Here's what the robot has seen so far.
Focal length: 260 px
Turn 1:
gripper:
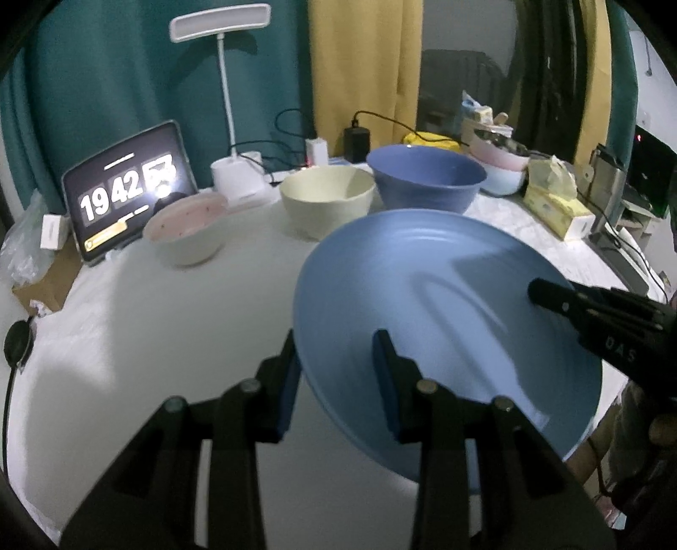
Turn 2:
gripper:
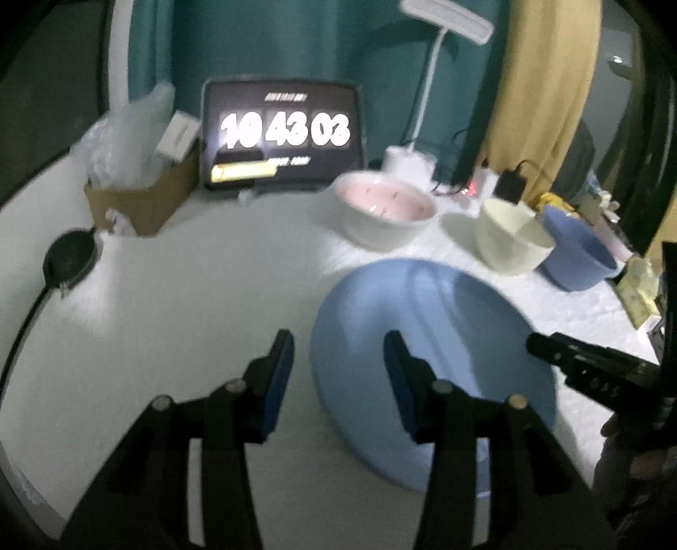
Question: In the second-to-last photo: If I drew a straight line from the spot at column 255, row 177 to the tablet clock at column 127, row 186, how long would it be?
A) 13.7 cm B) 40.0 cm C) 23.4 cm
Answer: C

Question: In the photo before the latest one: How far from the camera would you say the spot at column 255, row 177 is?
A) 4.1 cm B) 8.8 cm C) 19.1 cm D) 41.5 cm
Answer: D

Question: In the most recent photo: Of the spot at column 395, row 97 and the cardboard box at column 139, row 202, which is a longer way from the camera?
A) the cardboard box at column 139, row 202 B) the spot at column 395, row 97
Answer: B

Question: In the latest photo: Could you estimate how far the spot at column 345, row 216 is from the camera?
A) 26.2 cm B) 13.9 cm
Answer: A

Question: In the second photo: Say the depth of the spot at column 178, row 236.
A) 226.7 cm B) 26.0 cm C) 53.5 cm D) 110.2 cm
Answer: B

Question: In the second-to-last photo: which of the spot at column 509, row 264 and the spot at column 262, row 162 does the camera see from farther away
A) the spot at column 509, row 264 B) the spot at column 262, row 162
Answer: B

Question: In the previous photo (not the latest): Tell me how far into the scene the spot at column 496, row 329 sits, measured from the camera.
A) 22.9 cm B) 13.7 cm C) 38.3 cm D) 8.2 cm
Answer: B

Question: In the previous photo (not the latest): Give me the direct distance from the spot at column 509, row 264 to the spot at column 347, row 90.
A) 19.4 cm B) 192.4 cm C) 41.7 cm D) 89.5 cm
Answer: C

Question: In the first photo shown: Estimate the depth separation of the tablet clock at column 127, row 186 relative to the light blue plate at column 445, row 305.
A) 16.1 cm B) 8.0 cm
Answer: A

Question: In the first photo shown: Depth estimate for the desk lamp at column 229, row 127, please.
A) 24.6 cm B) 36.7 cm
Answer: B

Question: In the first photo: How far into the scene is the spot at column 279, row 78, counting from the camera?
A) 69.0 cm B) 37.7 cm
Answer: B

